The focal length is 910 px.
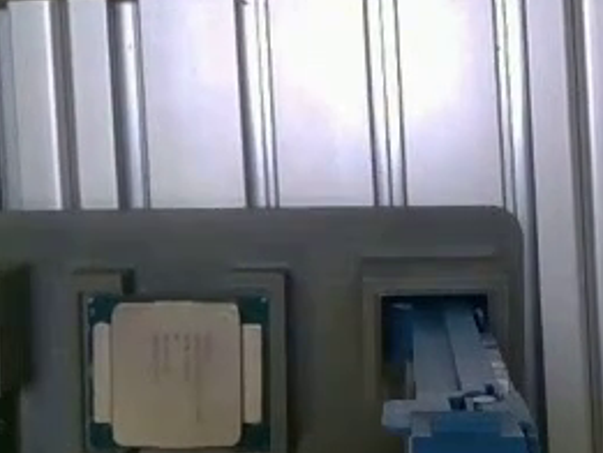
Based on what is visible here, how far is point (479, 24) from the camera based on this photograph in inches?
10.69

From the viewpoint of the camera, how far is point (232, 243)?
10.84 inches

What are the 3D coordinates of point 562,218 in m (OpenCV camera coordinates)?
(0.080, -0.002, 0.274)

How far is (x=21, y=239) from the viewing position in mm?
281

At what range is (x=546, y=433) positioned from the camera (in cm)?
27.9

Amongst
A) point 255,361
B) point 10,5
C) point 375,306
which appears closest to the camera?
point 375,306

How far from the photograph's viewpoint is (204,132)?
28.3 cm

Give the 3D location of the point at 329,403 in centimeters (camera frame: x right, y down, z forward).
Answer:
(0.9, 5.2, 27.7)

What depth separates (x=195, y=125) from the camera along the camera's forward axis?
283 millimetres

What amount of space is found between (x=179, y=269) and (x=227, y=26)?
0.075 meters

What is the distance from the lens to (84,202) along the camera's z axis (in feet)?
0.944

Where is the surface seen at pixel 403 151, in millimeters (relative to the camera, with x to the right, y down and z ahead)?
(32, -23, 278)

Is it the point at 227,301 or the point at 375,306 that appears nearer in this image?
the point at 375,306

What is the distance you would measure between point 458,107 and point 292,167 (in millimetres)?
54

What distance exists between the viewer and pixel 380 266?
25.7cm

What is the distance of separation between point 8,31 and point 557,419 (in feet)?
0.684

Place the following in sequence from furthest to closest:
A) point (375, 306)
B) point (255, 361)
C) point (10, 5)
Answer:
point (10, 5) → point (255, 361) → point (375, 306)

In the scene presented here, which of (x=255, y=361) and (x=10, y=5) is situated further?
(x=10, y=5)

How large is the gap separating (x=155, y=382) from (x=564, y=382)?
0.122 metres

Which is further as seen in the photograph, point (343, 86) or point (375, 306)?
point (343, 86)

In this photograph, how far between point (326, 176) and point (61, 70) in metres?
0.088

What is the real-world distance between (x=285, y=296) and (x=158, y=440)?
2.13 inches

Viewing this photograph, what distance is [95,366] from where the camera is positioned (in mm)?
269
